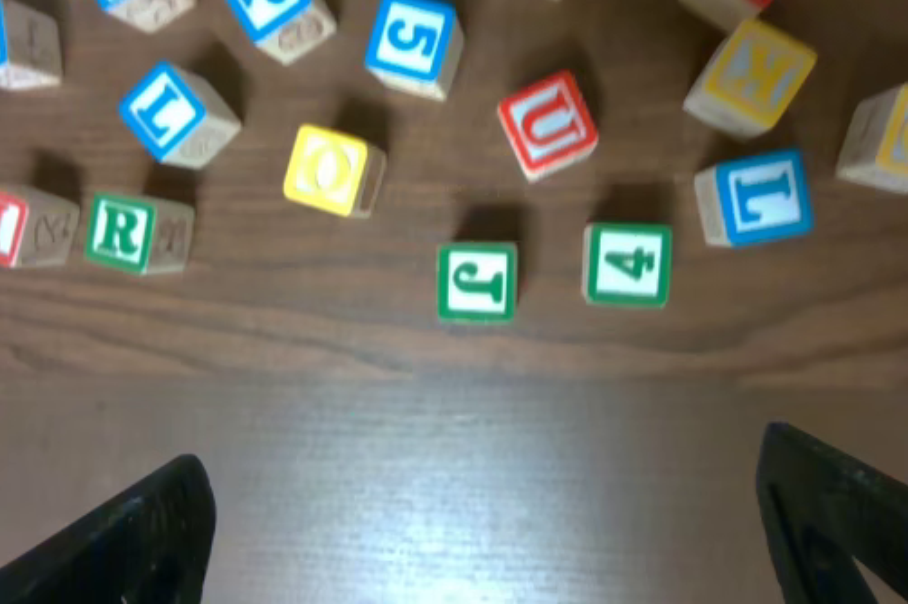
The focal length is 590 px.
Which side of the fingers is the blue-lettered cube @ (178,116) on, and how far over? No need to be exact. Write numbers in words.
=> Twelve centimetres to the left
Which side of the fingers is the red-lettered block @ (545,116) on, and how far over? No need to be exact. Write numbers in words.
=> Three centimetres to the right
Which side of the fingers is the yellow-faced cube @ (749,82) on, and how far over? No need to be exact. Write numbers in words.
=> Ten centimetres to the right
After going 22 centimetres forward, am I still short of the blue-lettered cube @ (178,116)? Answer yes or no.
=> No
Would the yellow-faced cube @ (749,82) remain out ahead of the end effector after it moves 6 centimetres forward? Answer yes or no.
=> Yes
